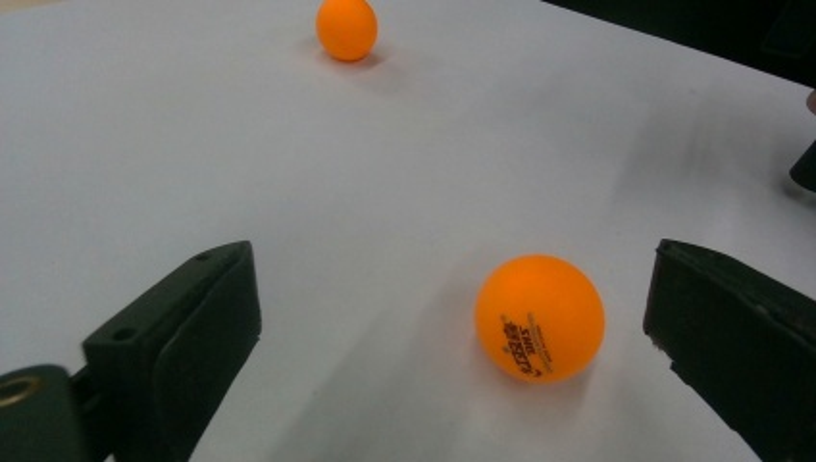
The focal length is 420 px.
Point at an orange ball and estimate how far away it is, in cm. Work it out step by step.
Location: (539, 308)
Opposite edges: (476, 319), (603, 319)
Apparent span = 603 - 476 = 127 px
Physical span ≈ 3.8 cm
Depth = focal length × physical span / apparent span = 420 × 3.8 / 127 = 12.6 cm
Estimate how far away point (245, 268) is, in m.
0.081
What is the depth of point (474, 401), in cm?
13.7
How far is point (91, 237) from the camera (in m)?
0.164
